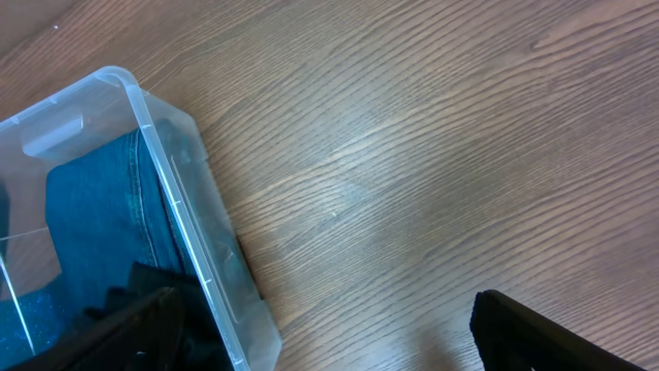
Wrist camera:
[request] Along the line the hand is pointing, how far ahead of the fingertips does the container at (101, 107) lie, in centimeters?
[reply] around 29.0 cm
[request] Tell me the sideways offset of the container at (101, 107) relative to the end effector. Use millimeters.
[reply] left by 248 mm
